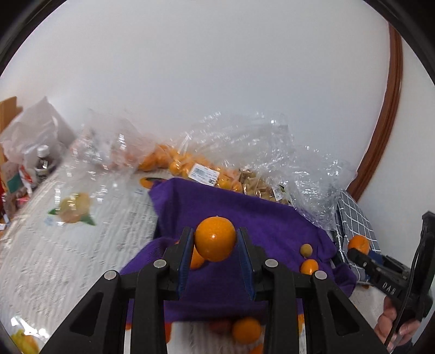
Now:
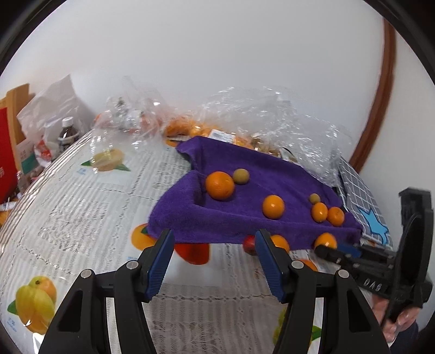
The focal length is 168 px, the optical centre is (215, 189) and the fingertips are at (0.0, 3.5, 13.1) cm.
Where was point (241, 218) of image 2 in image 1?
[209, 306]
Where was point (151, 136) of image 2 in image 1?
[122, 175]
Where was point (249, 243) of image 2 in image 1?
[217, 326]
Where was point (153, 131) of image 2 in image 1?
[125, 168]
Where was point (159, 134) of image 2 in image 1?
[132, 172]
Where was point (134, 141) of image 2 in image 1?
[104, 181]
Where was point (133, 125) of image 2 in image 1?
[103, 162]
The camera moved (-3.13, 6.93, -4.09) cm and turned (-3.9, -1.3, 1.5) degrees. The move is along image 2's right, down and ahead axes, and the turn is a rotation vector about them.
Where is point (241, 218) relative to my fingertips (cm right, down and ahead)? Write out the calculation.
Same point in image 1: (209, 306)
Lens distortion: too large to triangulate
Estimated depth ≈ 17.2 cm
Right of the camera ≈ 2.8 cm
Down from the camera ≈ 3.1 cm
Offset = (right, down, depth) - fingertips = (2.8, 3.1, 17.2) - (0.0, 3.5, 13.1) = (2.8, -0.4, 4.1) cm
Would closing now pinch that exact spot? no
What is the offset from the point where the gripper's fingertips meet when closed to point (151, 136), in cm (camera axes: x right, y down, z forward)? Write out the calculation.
Same point in image 1: (122, 175)
Lens distortion: too large to triangulate
Estimated depth ≈ 30.0 cm
Right of the camera ≈ -12.6 cm
Down from the camera ≈ -10.3 cm
Offset = (right, down, depth) - fingertips = (-12.6, -10.3, 30.0) - (0.0, 3.5, 13.1) = (-12.6, -13.8, 16.9) cm
Would closing now pinch that exact spot? no
